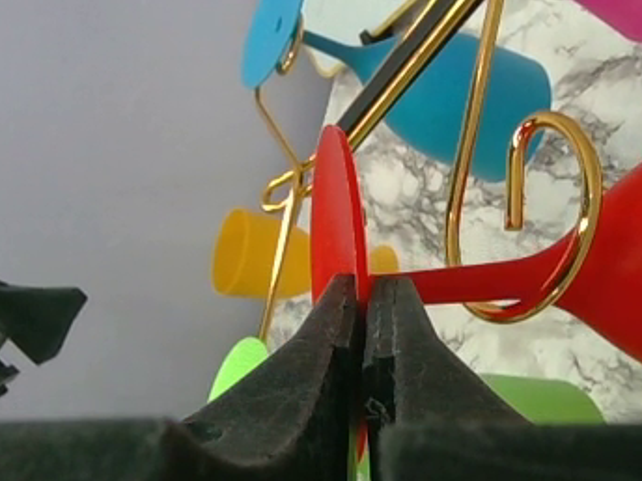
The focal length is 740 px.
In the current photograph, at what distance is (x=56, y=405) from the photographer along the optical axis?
92.6cm

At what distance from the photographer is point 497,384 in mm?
340

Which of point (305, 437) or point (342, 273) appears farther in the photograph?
point (342, 273)

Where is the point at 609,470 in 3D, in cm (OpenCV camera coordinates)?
(1.3, 1.0, 3.2)

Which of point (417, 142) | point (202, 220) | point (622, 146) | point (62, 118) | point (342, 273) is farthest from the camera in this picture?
point (202, 220)

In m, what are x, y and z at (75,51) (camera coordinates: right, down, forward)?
(-0.284, -0.221, 0.877)

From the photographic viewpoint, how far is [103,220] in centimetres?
91.7

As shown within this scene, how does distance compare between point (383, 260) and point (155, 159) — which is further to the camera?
point (155, 159)

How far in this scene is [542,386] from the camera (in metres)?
0.338

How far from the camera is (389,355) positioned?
0.323ft

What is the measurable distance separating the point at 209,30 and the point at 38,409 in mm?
502

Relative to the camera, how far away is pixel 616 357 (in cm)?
48.4

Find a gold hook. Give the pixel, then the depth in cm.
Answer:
(542, 219), 57.2 cm

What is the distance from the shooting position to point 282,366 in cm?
9.7

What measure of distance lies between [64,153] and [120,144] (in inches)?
2.50

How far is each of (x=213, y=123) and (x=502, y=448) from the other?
946 mm

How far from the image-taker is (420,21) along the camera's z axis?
0.255 meters

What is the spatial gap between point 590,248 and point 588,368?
36.6 cm
